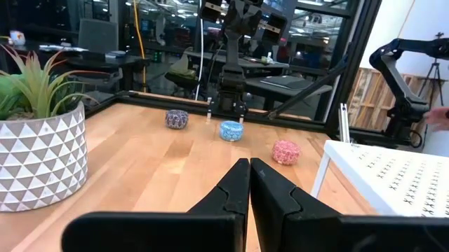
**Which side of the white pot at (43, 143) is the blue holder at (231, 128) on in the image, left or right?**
right

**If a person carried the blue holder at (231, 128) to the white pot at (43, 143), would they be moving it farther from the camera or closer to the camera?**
closer

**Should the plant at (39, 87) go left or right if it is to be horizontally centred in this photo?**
right

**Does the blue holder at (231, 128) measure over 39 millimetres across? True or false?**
True.

